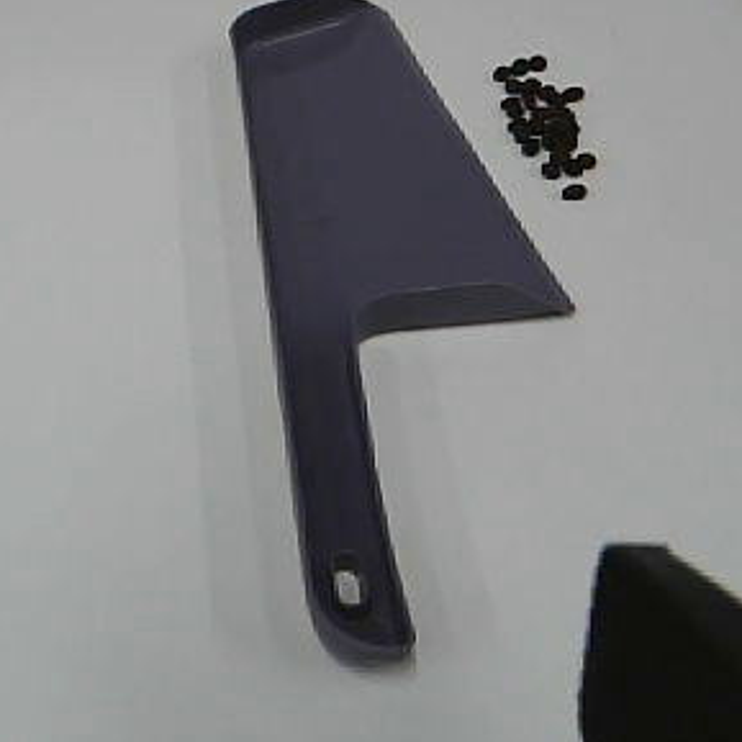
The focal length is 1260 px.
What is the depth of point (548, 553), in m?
0.40
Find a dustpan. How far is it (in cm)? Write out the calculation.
Position in the image: (383, 186)
Opposite edges: (273, 339), (569, 299)
Size in pixels = sqrt((569 - 273)^2 + (339 - 299)^2) = 299 px
Real size ≈ 10.8 cm
Depth = focal length * real size / size in pixels = 1260 * 10.8 / 299 = 45.5 cm
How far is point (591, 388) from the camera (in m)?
0.44
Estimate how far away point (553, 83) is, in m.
0.54
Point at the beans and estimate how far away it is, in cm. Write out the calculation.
Position in the image: (550, 132)
Opposite edges: (512, 139), (579, 121)
Size in pixels = sqrt((579 - 512)^2 + (139 - 121)^2) = 69 px
Real size ≈ 2.9 cm
Depth = focal length * real size / size in pixels = 1260 * 2.9 / 69 = 53.0 cm
